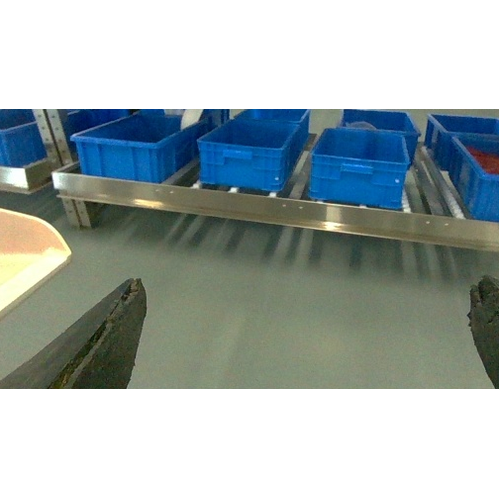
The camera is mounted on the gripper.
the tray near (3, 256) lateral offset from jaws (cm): 22 left
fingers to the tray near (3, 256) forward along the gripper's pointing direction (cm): 17
